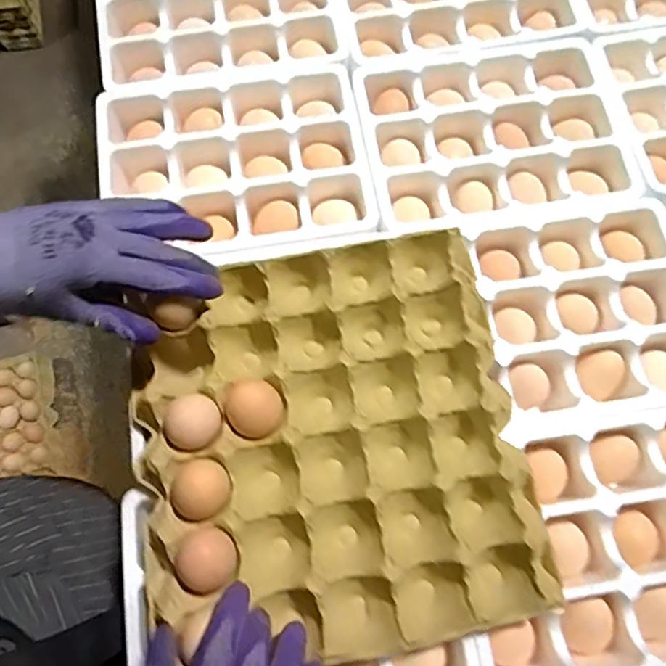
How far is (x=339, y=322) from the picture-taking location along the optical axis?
0.432 m

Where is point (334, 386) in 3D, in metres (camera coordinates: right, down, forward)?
(0.001, 0.042, 0.435)

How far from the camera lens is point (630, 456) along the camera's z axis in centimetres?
46.5

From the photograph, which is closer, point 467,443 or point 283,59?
point 467,443

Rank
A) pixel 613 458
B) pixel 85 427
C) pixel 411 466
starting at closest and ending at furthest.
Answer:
pixel 411 466 < pixel 613 458 < pixel 85 427

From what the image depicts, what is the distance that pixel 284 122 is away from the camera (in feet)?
1.747

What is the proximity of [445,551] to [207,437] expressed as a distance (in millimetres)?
186

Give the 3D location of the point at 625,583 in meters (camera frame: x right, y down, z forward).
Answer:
(0.216, 0.185, 0.405)

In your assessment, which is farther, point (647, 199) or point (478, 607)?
point (647, 199)

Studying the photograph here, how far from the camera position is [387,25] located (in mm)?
575

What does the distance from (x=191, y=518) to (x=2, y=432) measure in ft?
3.452

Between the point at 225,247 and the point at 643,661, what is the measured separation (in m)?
0.454

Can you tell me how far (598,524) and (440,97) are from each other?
43.2 cm

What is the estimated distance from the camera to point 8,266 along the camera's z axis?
329mm

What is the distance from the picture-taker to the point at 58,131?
61.98 inches

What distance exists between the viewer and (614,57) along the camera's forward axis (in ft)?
1.875

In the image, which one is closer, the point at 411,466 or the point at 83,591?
the point at 411,466

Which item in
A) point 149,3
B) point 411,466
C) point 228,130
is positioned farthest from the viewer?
point 149,3

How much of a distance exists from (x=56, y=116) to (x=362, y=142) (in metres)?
1.398

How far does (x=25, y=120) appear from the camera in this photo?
155.6cm

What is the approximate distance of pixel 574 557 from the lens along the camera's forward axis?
44.6 cm

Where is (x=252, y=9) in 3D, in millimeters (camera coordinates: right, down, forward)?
(-88, -351, 596)

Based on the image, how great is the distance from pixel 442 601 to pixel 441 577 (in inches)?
0.62
